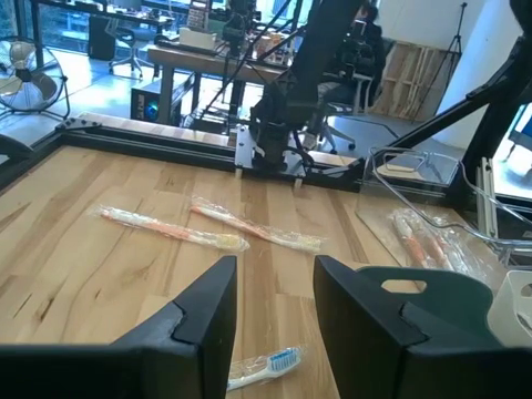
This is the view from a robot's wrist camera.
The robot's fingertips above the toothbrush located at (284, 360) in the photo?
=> yes
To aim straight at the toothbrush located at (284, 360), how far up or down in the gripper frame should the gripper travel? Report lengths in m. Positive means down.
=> 0.169
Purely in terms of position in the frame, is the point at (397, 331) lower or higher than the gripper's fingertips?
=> lower
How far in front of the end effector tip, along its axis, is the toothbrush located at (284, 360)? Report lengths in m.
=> 0.138
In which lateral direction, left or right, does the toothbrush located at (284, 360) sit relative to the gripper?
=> right
